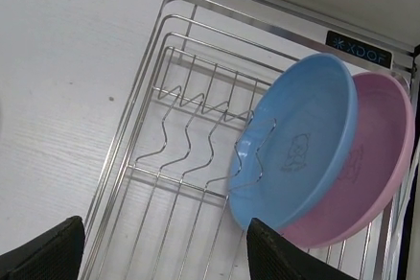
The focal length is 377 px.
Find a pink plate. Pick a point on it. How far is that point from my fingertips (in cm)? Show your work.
Where the fingertips would meet: pixel (164, 226), depth ≈ 14.9 cm
Pink plate: pixel (374, 154), depth ≈ 36.7 cm
Ahead = object depth - fingertip depth = 36.7 - 14.9 = 21.8 cm
Right of the fingertips ≈ 19.7 cm
Down from the fingertips ≈ -4.6 cm
Distance = √(ahead² + right² + down²) = √(21.8² + 19.7² + (-4.6)²) = 29.7 cm
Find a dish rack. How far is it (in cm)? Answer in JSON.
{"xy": [162, 267], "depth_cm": 46.1}
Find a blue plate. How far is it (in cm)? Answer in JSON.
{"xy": [295, 150], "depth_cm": 40.2}
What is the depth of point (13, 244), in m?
0.439
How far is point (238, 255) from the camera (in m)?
0.478
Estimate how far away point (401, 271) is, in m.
0.559
